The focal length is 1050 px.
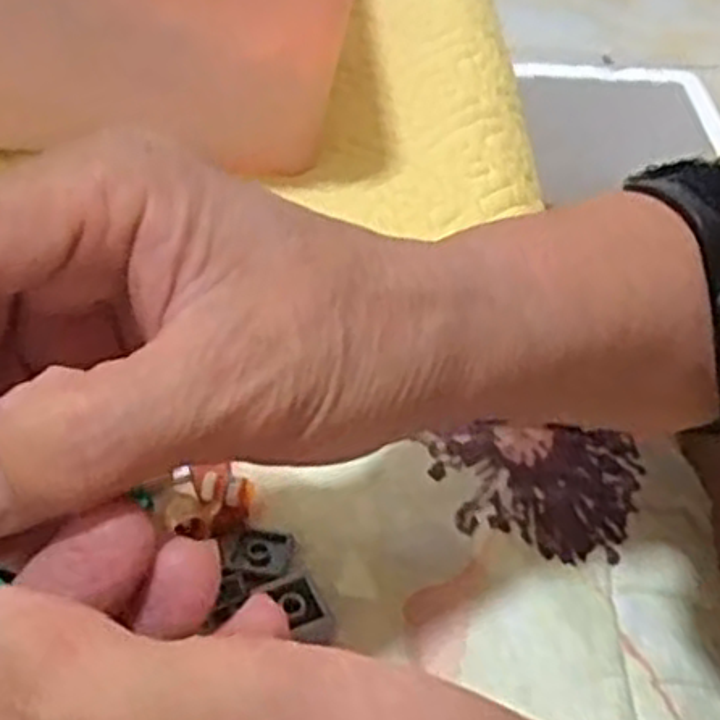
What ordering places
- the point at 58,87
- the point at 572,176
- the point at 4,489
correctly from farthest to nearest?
1. the point at 572,176
2. the point at 58,87
3. the point at 4,489

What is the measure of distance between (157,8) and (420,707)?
306 millimetres

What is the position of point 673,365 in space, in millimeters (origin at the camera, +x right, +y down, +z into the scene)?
(74, 1, 258)

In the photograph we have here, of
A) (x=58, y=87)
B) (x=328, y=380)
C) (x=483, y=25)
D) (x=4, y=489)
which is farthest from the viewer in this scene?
(x=483, y=25)

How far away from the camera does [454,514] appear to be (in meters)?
0.30

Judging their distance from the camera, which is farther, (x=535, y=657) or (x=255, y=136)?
(x=255, y=136)

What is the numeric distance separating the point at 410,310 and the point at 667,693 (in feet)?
0.44

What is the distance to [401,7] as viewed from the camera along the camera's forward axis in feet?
1.71

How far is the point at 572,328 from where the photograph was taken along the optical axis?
9.26 inches

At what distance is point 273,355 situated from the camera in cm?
18.7

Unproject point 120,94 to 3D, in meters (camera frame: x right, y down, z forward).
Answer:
(-0.094, -0.104, 0.398)

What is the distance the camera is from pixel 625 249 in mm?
248

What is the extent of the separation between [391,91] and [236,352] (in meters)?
0.31

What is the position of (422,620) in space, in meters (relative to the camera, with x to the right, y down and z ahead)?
(0.015, 0.066, 0.271)

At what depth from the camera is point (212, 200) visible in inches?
7.82

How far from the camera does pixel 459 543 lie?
293mm

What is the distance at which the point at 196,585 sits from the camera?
0.18m

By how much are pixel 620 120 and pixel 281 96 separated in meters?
0.65

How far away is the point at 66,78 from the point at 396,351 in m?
0.24

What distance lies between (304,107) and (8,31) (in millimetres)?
113

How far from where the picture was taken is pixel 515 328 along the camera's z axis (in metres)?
0.23

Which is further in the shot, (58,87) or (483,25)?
(483,25)
